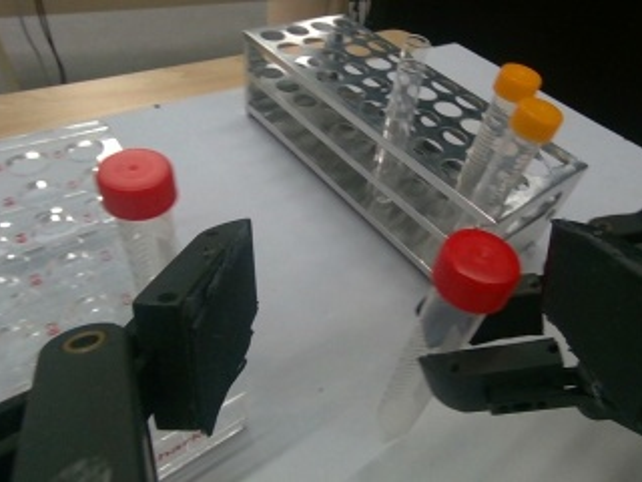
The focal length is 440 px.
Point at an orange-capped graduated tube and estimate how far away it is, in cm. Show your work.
Position in the image: (518, 79)
Opposite edges: (462, 194), (525, 67)
Size in pixels = √((525 − 462)² + (194 − 67)²) = 142 px
Real size ≈ 6.9 cm
Distance = focal length × real size / size in pixels = 440 × 6.9 / 142 = 21.4 cm
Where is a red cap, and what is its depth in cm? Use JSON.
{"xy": [135, 177], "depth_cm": 12.1}
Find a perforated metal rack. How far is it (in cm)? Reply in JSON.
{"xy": [322, 65], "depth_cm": 30.8}
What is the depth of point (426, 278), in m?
0.28
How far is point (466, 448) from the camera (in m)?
0.21
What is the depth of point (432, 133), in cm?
26.4
